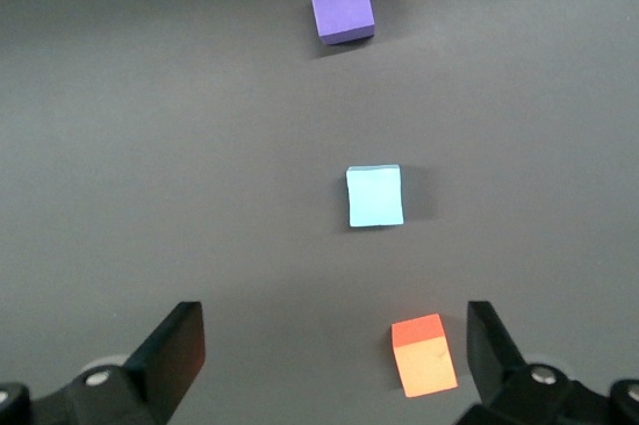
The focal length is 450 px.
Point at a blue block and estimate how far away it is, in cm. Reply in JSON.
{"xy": [374, 195], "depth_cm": 49.8}
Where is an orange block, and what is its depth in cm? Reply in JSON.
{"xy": [425, 354], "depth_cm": 50.7}
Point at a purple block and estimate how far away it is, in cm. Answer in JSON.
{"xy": [340, 6], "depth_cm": 48.3}
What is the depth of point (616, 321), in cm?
55.2
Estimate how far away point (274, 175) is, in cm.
55.7
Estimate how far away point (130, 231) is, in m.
0.57
